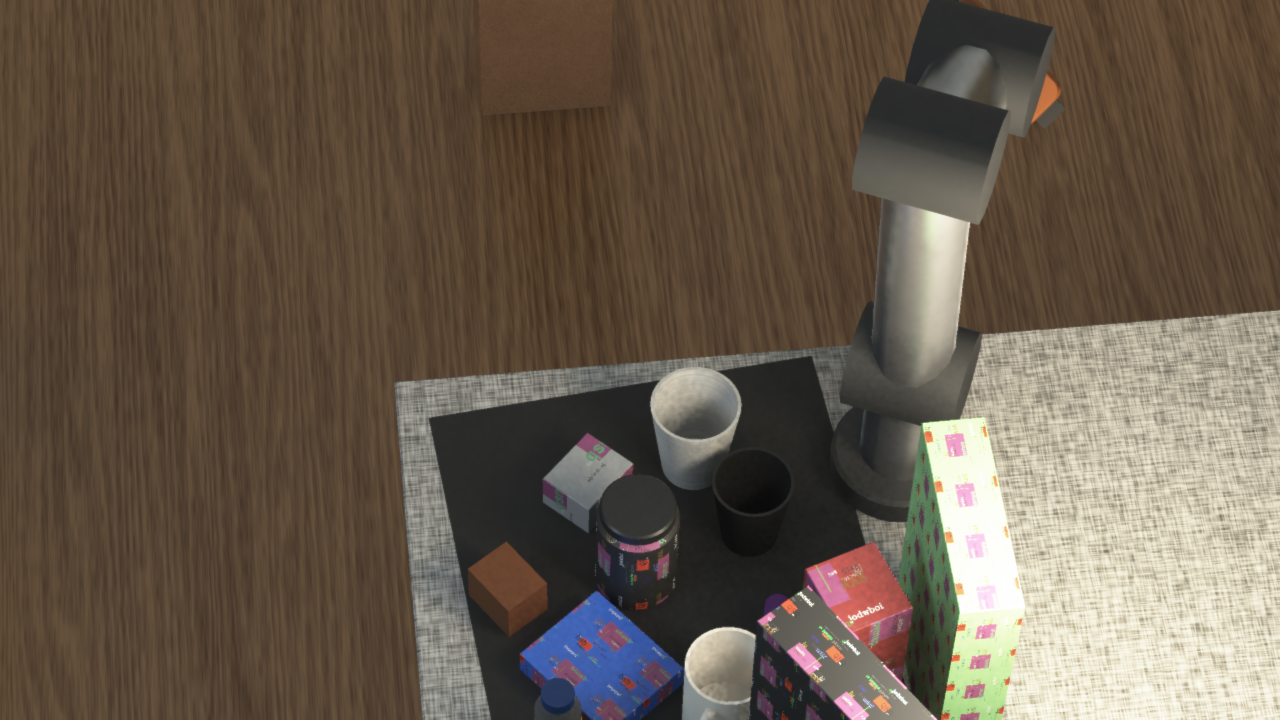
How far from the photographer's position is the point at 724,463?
328.3 centimetres

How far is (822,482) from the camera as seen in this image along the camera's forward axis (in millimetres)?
3374

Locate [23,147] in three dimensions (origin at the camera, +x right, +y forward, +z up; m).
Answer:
(-0.810, 4.645, 0.279)

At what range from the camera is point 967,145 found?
9.370 ft

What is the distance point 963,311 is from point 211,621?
1.04 metres

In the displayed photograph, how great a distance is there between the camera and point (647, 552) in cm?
320.3

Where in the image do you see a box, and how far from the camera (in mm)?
[959,576], 2956 mm

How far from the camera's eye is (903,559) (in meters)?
3.22

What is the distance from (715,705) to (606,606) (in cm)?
18.0

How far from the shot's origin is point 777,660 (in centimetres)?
294.1

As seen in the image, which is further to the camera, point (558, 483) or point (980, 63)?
point (558, 483)

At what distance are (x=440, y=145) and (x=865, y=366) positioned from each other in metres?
1.55

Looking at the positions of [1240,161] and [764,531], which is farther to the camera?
[1240,161]

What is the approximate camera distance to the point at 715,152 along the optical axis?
15.286ft

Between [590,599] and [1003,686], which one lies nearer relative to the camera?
[1003,686]

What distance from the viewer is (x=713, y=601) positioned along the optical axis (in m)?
3.30

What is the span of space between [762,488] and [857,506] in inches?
3.76

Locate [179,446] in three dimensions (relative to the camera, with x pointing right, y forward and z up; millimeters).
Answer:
(-571, 4383, -107)
